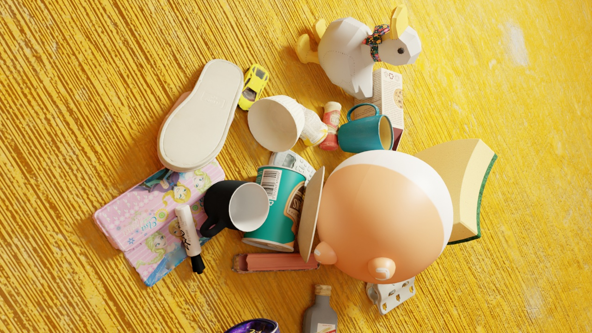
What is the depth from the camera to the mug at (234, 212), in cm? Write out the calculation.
Opposite edges: (203, 207), (269, 207)
Physical span parallel to the image plane ≈ 11.5 cm
Apparent span = 269 - 203 = 66 px
Focal length ≈ 420 px
Depth = focal length * physical span / apparent span = 420 * 11.5 / 66 = 73.2 cm
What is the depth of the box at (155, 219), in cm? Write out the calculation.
Opposite edges: (115, 248), (223, 170)
Physical span parallel to the image plane ≈ 23.6 cm
Apparent span = sqrt((223 - 115)^2 + (248 - 170)^2) = 133 px
Depth = focal length * physical span / apparent span = 420 * 23.6 / 133 = 74.5 cm
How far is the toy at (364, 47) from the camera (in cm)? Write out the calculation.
Opposite edges: (296, 50), (421, 50)
Physical span parallel to the image plane ≈ 27.0 cm
Apparent span = 421 - 296 = 125 px
Depth = focal length * physical span / apparent span = 420 * 27.0 / 125 = 90.7 cm
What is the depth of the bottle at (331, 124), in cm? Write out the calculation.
Opposite edges: (332, 101), (328, 150)
Physical span parallel to the image plane ≈ 11.2 cm
Apparent span = sqrt((332 - 328)^2 + (150 - 101)^2) = 49 px
Depth = focal length * physical span / apparent span = 420 * 11.2 / 49 = 96.0 cm
